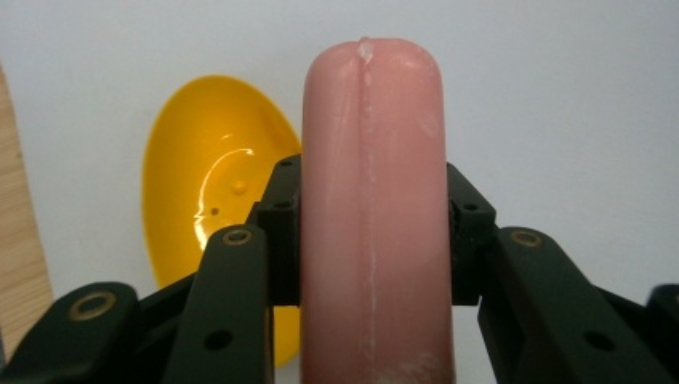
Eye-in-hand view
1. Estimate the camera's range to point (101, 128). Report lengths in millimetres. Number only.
210
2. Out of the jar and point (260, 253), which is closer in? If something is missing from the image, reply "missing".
missing
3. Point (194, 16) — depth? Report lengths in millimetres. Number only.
237
